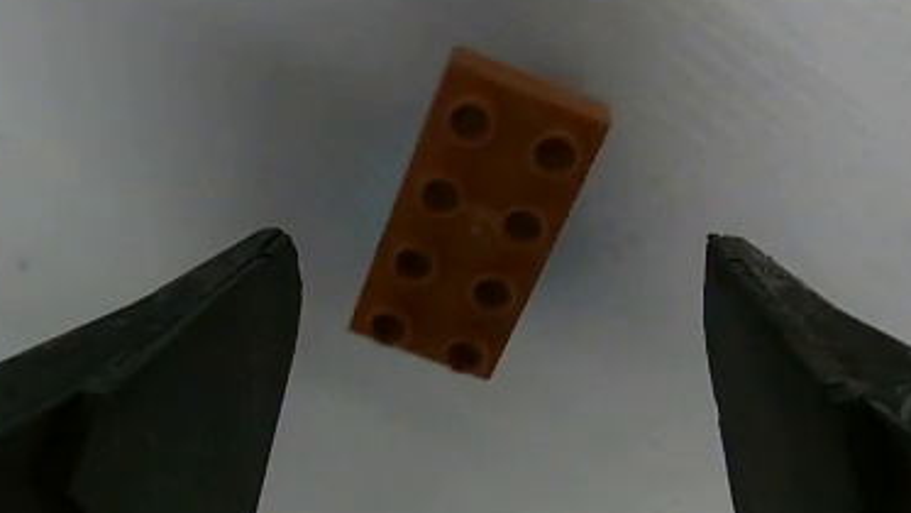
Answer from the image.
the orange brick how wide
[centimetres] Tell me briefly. To fit around the orange brick, the fingers should spread 2.9 centimeters.
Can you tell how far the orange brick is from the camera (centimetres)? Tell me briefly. The orange brick is at a depth of 17.3 centimeters.
